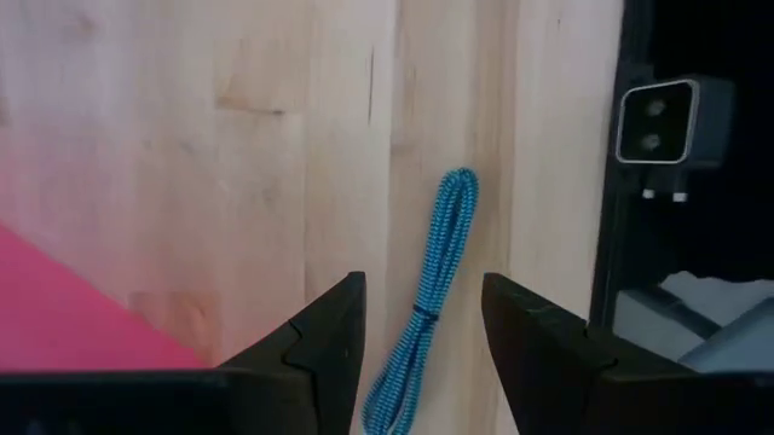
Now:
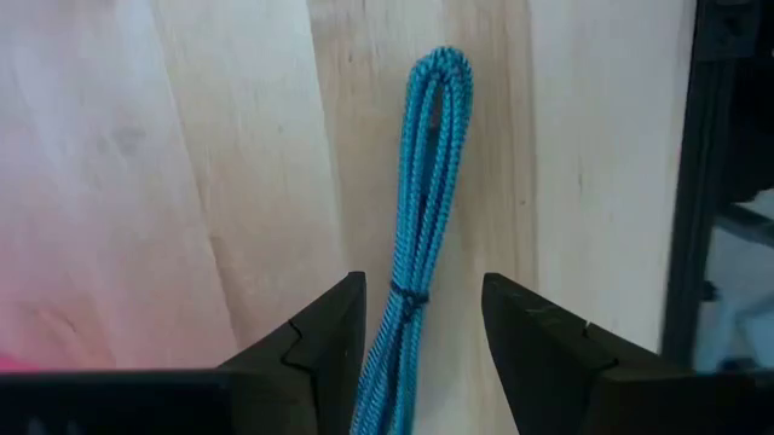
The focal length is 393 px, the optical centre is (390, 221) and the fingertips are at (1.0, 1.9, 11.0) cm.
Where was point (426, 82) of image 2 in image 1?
[453, 188]
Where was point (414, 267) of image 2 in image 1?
[432, 296]
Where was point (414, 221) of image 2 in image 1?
[436, 267]
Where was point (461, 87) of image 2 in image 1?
[472, 193]
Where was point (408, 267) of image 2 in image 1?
[428, 296]
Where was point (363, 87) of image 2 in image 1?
[415, 182]
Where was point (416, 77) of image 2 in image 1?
[447, 184]
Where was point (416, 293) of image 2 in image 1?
[432, 313]
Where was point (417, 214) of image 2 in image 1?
[439, 263]
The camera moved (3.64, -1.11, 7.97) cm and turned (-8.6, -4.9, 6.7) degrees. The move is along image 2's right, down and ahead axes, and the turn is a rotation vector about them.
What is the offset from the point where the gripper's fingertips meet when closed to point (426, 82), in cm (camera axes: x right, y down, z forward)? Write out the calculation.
In image 1: (453, 188)
Lens distortion: small
With the camera's turn undone = (453, 188) rotated by (8.6, 4.9, -6.7) degrees = (482, 117)
Disparity in x = 482 - 426 = 56 px
Pixels from centre = 482 - 390 = 92 px
Depth = (focal length · move right - pixels from centre · move ahead) / disparity = (393 · 3.64 - 92 · 7.97) / 56 = (1430.52 - 733.24) / 56 = 697.28 / 56 = 12.5 cm
Right of the camera = (x - centre x) · depth / focal length = (426 - 390) · 12.5 / 393 = 1.1 cm
Down from the camera = (y - centre y) · depth / focal length = (82 - 221) · 12.5 / 393 = -4.4 cm
Offset = (right, down, depth) - fingertips = (1.1, -4.4, 12.5) - (1.0, 1.9, 11.0) = (0.1, -6.3, 1.5) cm
Between the fingers? no
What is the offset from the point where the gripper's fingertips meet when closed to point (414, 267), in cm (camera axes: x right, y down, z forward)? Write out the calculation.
In image 1: (432, 296)
Lens distortion: small
With the camera's turn undone = (432, 296) rotated by (8.6, 4.9, -6.7) degrees = (470, 229)
Disparity in x = 470 - 414 = 56 px
Pixels from centre = 470 - 390 = 80 px
Depth = (focal length · move right - pixels from centre · move ahead) / disparity = (393 · 3.64 - 80 · 7.97) / 56 = (1430.52 - 637.6) / 56 = 792.92 / 56 = 14.2 cm
Right of the camera = (x - centre x) · depth / focal length = (414 - 390) · 14.2 / 393 = 0.9 cm
Down from the camera = (y - centre y) · depth / focal length = (267 - 221) · 14.2 / 393 = 1.7 cm
Offset = (right, down, depth) - fingertips = (0.9, 1.7, 14.2) - (1.0, 1.9, 11.0) = (-0.1, -0.2, 3.2) cm
Between the fingers? no
